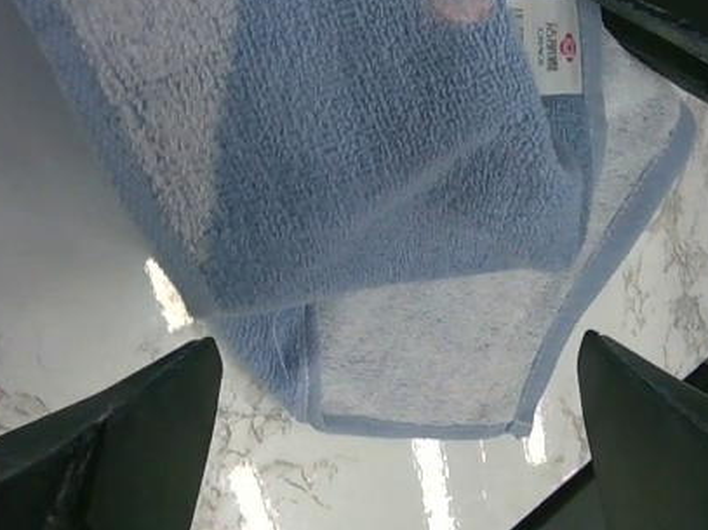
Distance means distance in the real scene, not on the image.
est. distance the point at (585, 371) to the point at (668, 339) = 26.0 centimetres
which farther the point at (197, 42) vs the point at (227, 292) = The point at (227, 292)
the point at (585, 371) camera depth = 14.3 centimetres
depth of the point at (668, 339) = 36.9 centimetres
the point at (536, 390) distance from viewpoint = 30.3 centimetres
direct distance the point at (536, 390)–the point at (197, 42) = 22.4 centimetres
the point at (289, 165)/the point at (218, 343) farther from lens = The point at (218, 343)
